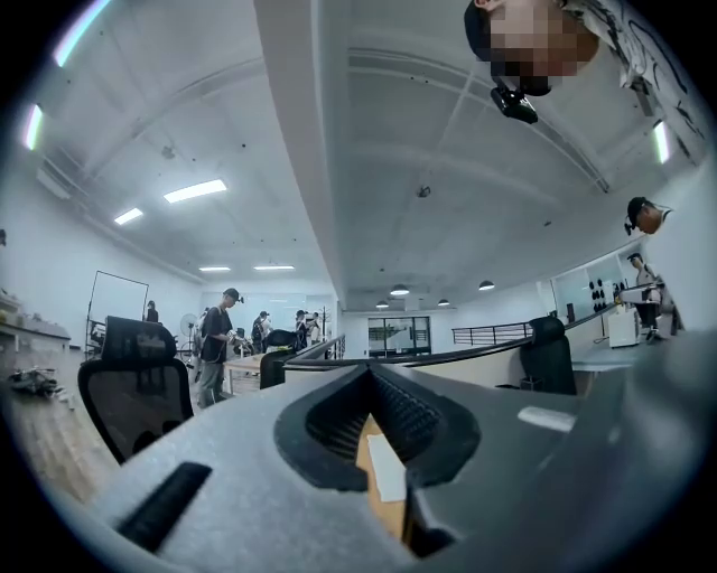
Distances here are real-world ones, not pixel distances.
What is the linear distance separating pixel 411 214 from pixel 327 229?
246.1cm

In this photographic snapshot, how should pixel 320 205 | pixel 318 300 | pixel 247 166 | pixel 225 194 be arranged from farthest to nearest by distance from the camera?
pixel 318 300 > pixel 225 194 > pixel 247 166 > pixel 320 205

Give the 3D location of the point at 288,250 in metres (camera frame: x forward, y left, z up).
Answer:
(5.017, 2.413, 1.025)

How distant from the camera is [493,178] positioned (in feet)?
7.765

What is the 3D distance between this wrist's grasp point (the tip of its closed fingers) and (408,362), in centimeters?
82.4

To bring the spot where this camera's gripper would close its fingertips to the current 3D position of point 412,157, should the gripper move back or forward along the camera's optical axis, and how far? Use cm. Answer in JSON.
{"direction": "forward", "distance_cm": 210.5}

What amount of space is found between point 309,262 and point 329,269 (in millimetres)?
3081

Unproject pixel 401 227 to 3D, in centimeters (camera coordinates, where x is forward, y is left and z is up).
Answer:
(391.5, -89.0, 132.5)

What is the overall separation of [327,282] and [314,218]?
165.69 inches

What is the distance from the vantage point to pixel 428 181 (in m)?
2.652

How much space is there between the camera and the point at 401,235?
4.211 metres

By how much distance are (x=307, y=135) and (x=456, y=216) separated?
3733 millimetres

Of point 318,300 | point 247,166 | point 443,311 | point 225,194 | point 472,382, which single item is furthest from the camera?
point 443,311

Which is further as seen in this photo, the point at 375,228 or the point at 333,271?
the point at 375,228

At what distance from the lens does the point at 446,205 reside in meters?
3.175

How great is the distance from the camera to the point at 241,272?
5.073 metres

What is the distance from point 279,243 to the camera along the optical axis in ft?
15.277

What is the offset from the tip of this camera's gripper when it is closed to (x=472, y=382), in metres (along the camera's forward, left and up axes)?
(0.650, -0.586, -0.501)

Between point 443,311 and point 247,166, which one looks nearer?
point 247,166

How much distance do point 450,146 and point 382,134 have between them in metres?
1.050

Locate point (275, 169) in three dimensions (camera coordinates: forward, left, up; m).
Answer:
(2.366, 1.533, 1.936)

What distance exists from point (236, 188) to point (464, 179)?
428.3 centimetres

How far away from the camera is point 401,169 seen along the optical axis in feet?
7.987

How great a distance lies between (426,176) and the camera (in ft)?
8.319

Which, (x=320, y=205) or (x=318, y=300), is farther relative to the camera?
(x=318, y=300)

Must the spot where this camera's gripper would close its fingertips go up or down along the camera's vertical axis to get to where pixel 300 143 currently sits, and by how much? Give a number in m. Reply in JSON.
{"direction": "up", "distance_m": 0.845}

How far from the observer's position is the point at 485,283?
4.750 metres
